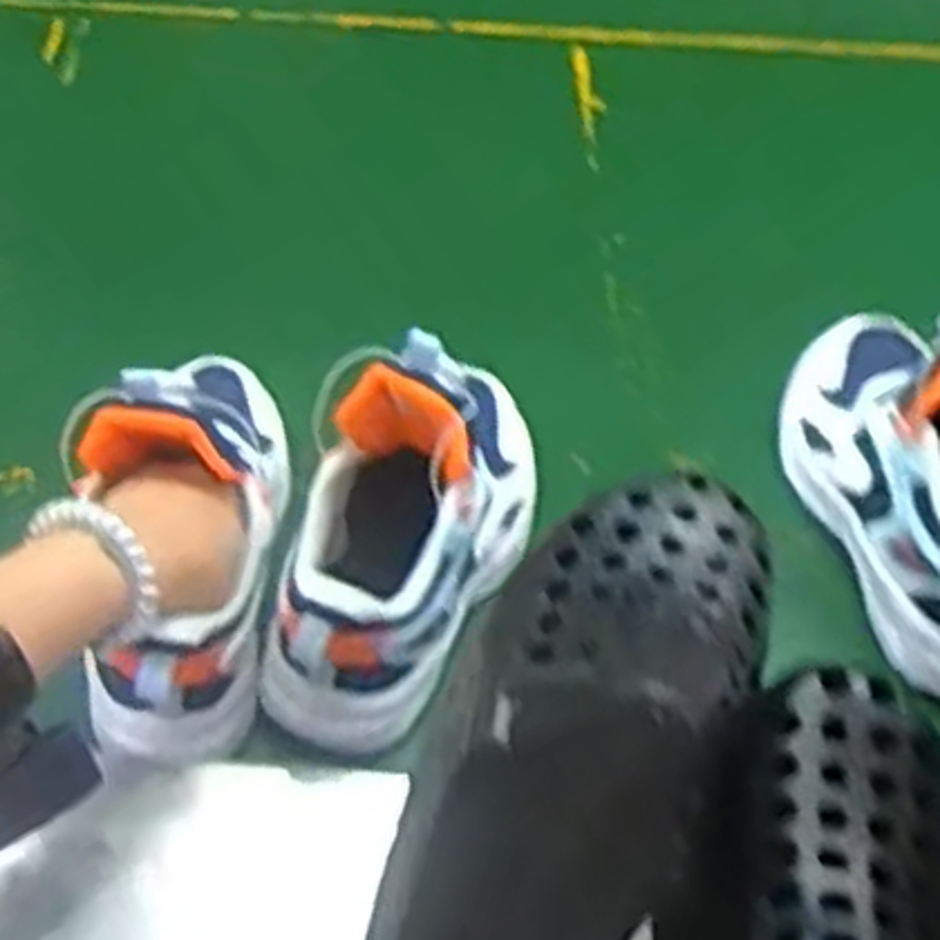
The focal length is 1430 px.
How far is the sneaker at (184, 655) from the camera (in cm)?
63.9
